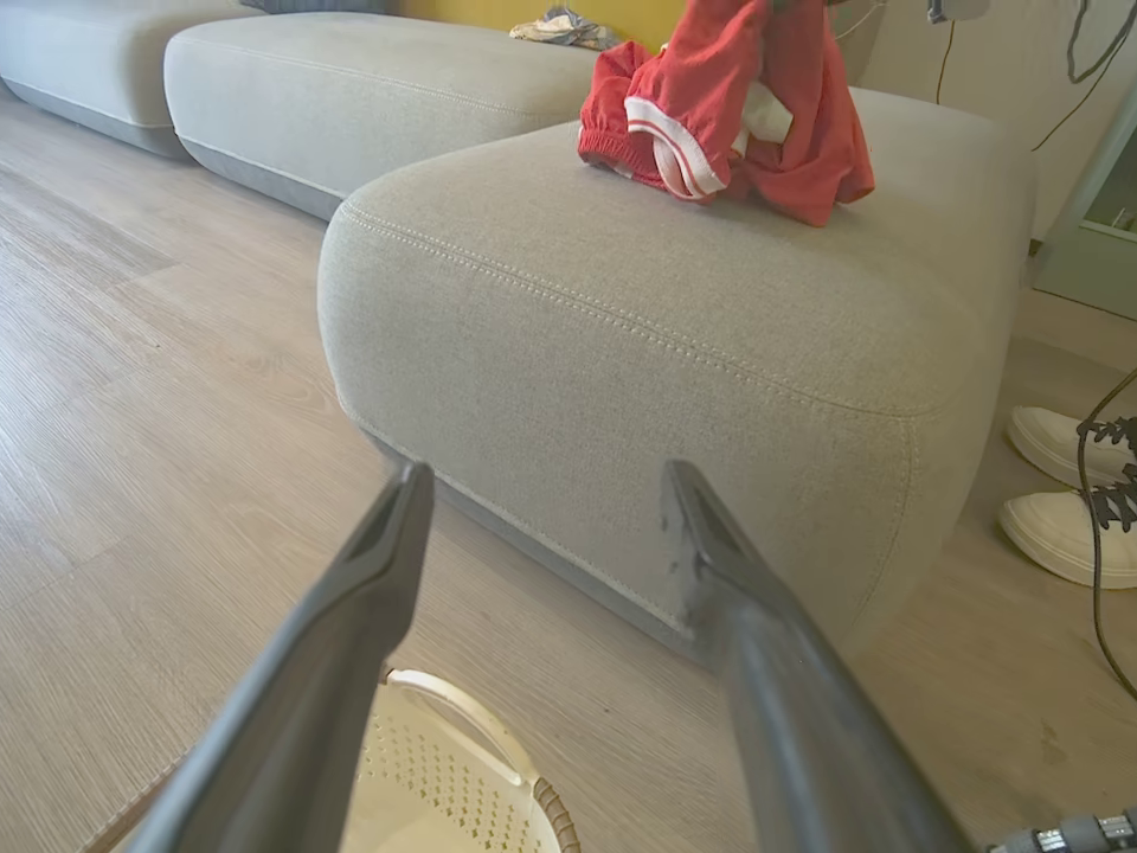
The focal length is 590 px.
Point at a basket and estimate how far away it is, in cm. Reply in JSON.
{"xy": [454, 757], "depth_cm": 38.0}
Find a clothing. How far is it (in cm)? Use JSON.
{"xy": [733, 108], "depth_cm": 39.0}
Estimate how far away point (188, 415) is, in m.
0.785
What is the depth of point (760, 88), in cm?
40.3
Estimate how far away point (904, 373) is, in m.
0.348
